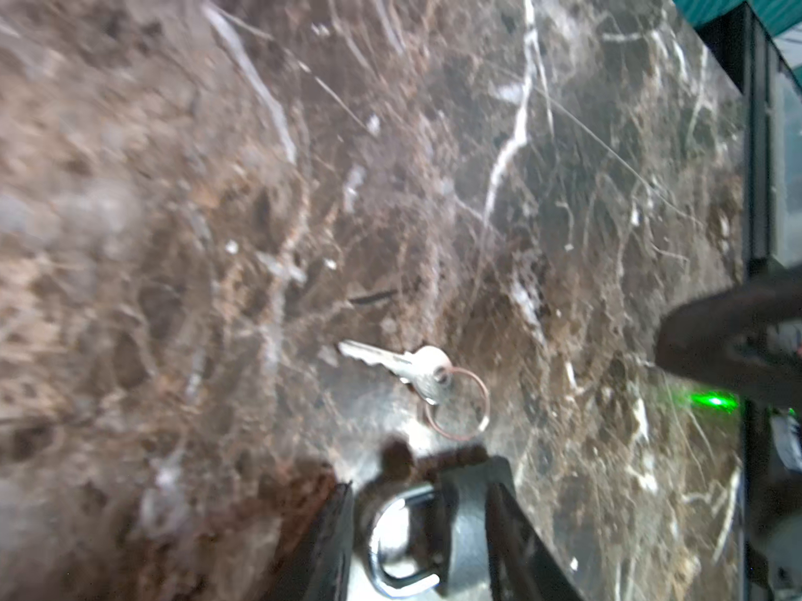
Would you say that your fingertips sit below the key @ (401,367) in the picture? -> Yes.
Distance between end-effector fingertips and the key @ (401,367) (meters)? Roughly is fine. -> Approximately 0.04 m.
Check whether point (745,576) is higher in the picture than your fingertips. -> No.
